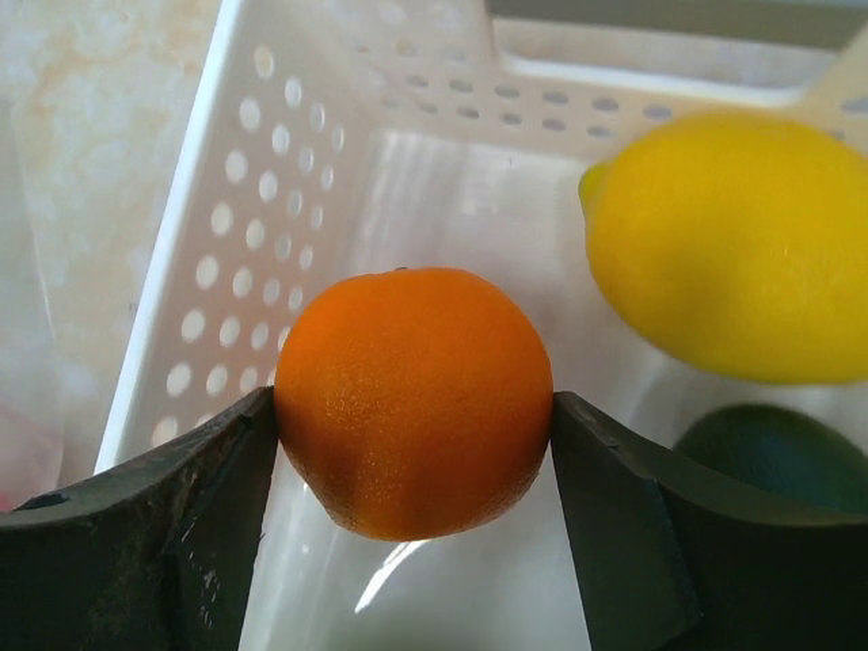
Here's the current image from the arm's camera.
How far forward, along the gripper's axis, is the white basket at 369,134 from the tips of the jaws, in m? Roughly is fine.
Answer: 0.10
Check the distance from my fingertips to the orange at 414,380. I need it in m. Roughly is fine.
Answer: 0.03
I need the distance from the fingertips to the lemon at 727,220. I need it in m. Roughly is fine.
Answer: 0.09
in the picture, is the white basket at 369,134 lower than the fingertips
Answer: no
